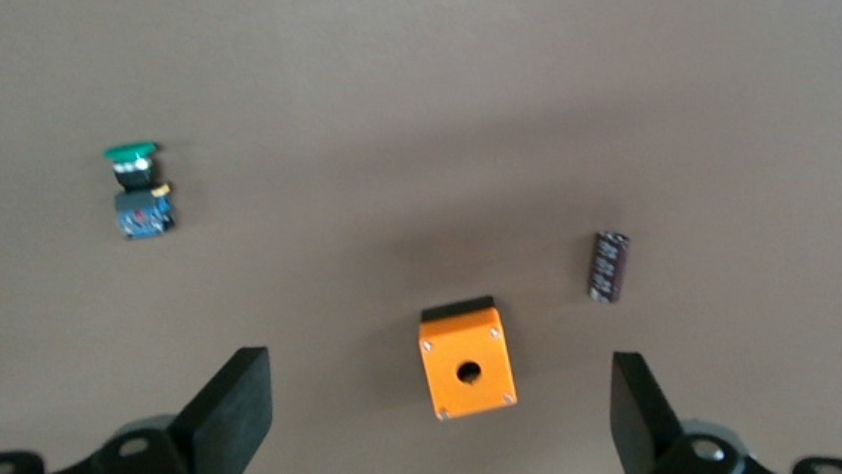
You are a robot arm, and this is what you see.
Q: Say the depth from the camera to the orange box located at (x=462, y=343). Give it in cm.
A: 50.2 cm
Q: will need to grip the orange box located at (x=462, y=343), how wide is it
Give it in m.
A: 0.073 m
